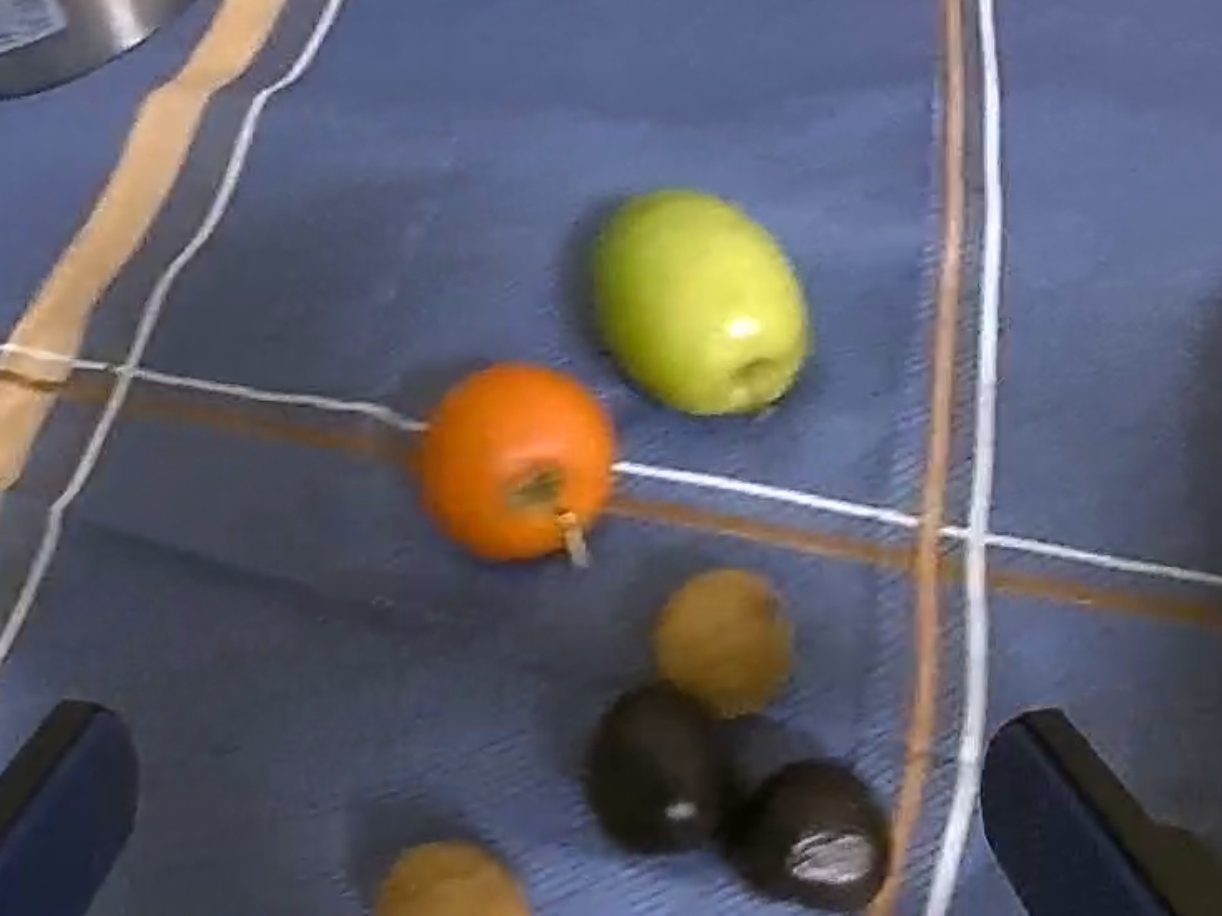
Determine the physical width of the dark fruit at 657,760. Report lengths in cm.
2.2 centimetres
